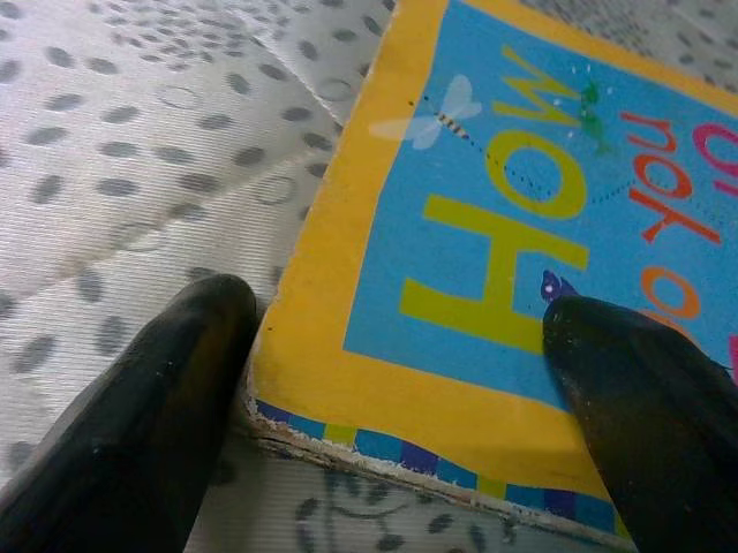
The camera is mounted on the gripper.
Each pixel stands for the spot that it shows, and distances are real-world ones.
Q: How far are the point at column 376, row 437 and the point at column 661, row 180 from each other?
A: approx. 118mm
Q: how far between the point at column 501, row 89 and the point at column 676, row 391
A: approx. 109mm
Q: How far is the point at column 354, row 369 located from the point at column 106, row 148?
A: approx. 80mm
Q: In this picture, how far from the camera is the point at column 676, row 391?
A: approx. 63mm
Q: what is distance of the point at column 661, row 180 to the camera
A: approx. 141mm
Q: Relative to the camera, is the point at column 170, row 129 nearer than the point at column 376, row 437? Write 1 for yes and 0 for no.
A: 0
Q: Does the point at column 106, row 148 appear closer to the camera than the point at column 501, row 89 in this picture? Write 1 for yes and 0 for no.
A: 1
